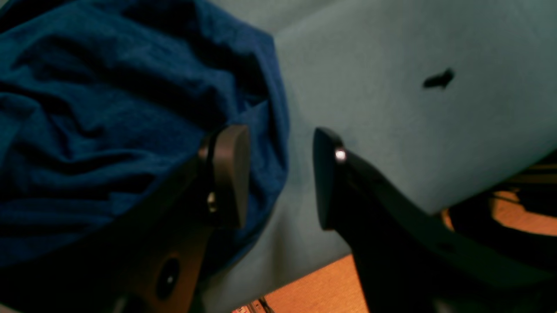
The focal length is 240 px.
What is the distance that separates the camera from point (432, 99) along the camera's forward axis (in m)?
0.166

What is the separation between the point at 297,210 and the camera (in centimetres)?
16.2

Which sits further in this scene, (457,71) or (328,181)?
(457,71)

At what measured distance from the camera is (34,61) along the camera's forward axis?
0.557 feet

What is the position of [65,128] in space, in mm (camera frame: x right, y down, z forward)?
(-156, -21, 173)

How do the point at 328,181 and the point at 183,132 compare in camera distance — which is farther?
the point at 183,132

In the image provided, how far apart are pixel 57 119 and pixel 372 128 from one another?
0.747 ft

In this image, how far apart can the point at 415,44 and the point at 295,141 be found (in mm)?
111

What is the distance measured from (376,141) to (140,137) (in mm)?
166

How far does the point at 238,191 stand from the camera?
9.4 cm

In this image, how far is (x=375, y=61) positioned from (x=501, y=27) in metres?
0.097

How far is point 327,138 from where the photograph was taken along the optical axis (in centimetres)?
9.7

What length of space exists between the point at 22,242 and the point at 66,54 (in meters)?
0.137

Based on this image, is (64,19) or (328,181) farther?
(64,19)

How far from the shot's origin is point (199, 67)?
0.539 ft

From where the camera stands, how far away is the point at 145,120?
6.72 inches

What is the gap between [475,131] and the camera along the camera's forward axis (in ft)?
0.535

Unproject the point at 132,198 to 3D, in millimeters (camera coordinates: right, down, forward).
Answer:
(-101, 29, 163)

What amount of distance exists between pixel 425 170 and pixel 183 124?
0.171m

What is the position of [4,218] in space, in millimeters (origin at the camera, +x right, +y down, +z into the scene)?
(-192, 43, 163)

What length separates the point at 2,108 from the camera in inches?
6.75
